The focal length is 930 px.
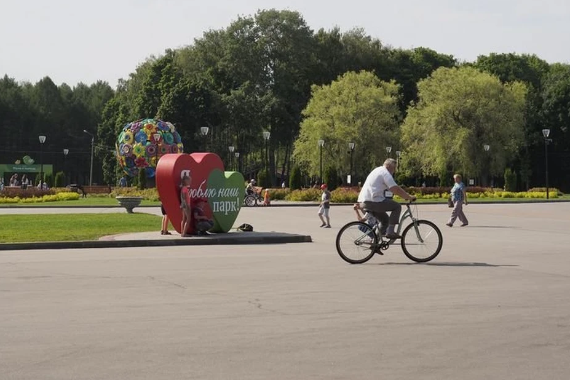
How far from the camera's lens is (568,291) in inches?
460

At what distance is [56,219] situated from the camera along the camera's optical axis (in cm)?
3055

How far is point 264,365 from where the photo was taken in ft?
23.4

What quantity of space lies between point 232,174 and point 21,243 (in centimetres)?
592

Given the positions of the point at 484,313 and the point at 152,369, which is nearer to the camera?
the point at 152,369

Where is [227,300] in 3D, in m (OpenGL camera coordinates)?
(-0.68, -1.30, -10.95)

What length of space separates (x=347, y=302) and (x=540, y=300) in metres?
2.26

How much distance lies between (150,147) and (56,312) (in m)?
63.5

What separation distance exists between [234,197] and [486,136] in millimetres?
58163

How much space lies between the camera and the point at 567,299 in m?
10.9

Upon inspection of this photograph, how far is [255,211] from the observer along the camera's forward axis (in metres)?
42.7

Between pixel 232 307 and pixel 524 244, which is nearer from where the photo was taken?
pixel 232 307

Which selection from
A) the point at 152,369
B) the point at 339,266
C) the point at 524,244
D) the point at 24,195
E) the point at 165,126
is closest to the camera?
the point at 152,369

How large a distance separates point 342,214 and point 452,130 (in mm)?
42137

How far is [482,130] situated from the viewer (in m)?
78.7

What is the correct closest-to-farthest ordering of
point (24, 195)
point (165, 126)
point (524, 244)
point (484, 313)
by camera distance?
1. point (484, 313)
2. point (524, 244)
3. point (24, 195)
4. point (165, 126)

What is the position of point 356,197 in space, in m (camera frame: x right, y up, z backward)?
(4.19, -0.45, -54.37)

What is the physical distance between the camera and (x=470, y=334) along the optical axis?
27.7 ft

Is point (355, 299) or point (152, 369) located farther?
point (355, 299)

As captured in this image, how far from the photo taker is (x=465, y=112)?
259 feet

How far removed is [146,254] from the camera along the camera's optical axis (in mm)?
18330

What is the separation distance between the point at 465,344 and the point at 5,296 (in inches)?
241

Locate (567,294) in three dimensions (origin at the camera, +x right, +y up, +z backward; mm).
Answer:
(3446, -1280, -11308)
